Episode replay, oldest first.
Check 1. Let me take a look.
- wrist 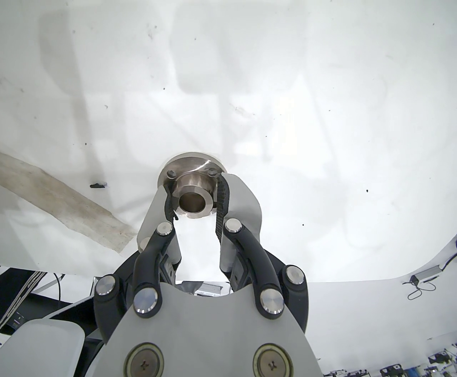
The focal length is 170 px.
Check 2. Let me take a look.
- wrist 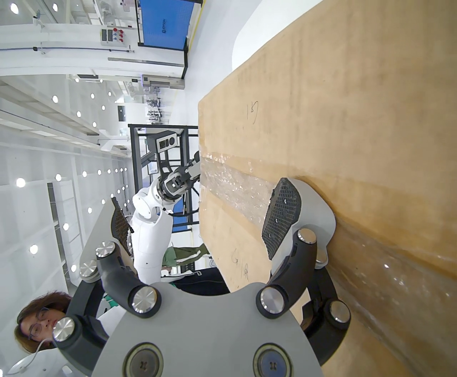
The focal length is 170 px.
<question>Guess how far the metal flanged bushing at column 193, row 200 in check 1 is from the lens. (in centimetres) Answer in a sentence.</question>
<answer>The estimated depth of the metal flanged bushing at column 193, row 200 in check 1 from the camera is 10.9 cm.</answer>
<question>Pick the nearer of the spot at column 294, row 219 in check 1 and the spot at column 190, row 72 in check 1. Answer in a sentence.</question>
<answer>Weighing the spot at column 294, row 219 in check 1 against the spot at column 190, row 72 in check 1 for camera distance, the nearer is the spot at column 190, row 72 in check 1.</answer>
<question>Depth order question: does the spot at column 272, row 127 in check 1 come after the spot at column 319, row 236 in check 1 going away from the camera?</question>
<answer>No</answer>
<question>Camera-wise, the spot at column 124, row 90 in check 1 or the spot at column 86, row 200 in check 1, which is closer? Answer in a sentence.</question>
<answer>When the spot at column 124, row 90 in check 1 and the spot at column 86, row 200 in check 1 are compared by distance to the camera, the closer is the spot at column 124, row 90 in check 1.</answer>
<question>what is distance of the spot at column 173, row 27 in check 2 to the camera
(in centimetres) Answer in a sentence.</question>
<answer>In camera coordinates, the spot at column 173, row 27 in check 2 has a depth of 308.3 cm.</answer>
